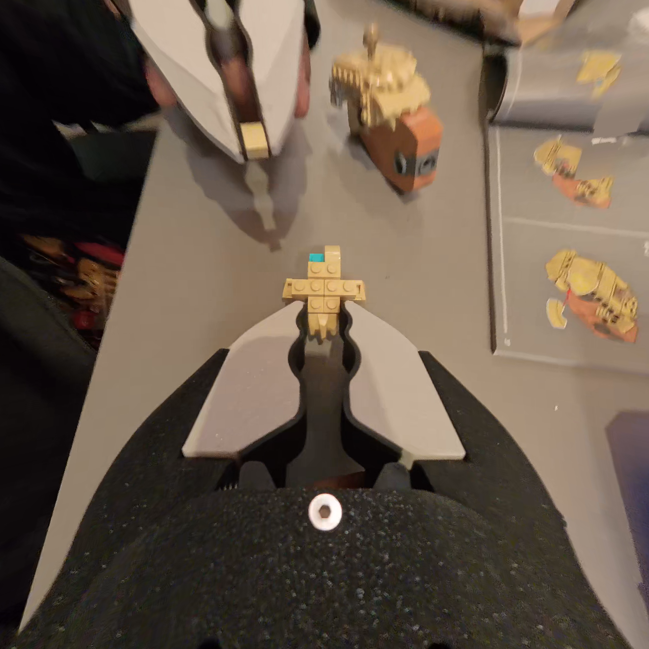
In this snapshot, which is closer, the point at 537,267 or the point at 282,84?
the point at 282,84

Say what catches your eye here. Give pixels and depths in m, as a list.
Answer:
- grey table (210, 246): 0.191 m
- tan cross-shaped brick assembly (325, 289): 0.133 m
- open instruction booklet (568, 246): 0.177 m

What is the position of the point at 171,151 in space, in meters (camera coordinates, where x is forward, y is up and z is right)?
(0.221, 0.141, -0.125)

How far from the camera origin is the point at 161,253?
0.623 feet

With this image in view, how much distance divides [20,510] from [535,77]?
17.09 inches

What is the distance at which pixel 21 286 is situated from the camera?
167 mm

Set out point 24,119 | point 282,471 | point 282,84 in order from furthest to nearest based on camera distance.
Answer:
point 24,119
point 282,471
point 282,84

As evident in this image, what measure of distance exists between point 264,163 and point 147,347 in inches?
6.32

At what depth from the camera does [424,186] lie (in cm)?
18.3

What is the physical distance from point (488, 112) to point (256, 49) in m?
0.199

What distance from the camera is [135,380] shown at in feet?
0.529

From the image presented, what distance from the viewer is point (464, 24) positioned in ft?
0.825

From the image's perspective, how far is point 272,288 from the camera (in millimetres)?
178

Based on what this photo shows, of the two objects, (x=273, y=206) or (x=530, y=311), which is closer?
(x=530, y=311)

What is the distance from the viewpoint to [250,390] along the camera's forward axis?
0.258ft

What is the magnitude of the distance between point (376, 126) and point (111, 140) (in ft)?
1.139

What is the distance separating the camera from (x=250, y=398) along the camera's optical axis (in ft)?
0.251

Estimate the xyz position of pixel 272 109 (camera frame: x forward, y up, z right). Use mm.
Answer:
(108, 85, -21)
